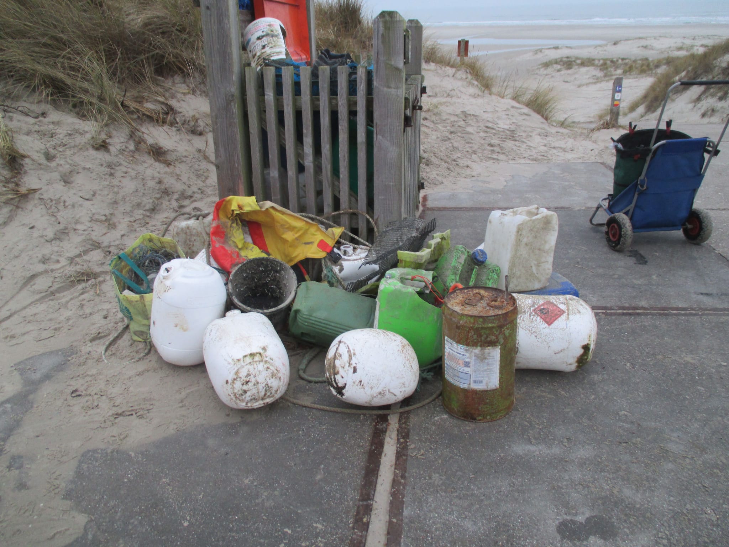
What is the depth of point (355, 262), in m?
3.641
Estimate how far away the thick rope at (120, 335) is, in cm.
320.7
